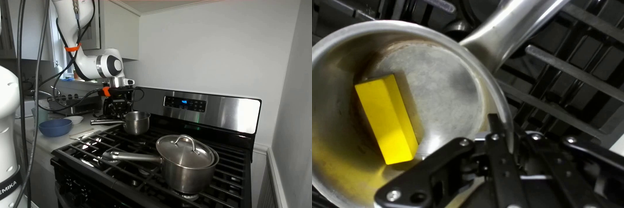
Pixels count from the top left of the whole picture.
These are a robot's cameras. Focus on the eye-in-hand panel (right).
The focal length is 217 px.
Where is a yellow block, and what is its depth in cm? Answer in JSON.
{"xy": [386, 119], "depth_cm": 20.4}
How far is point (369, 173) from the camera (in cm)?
21.1
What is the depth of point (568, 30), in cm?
25.5
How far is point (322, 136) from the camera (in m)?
0.189
